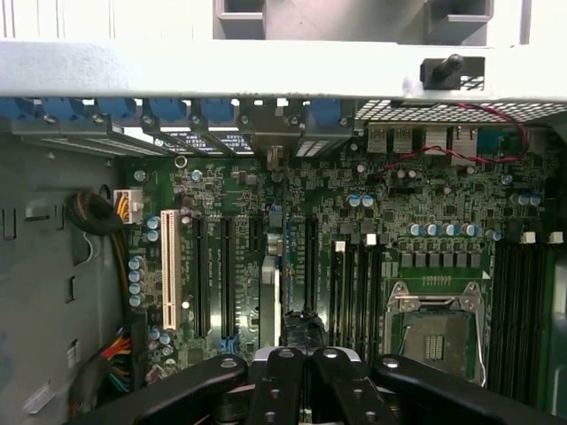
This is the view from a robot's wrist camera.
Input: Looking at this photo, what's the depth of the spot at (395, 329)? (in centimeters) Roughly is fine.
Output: It's about 26 cm away.
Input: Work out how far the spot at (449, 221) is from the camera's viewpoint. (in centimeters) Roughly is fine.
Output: It's roughly 26 cm from the lens.
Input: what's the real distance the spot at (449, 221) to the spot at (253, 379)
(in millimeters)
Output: approx 213 mm
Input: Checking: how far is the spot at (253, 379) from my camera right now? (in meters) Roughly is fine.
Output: 0.10 m, roughly.
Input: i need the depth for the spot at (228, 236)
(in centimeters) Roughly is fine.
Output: The camera is 25 cm from the spot at (228, 236).
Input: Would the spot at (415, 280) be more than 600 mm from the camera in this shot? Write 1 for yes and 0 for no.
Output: 0
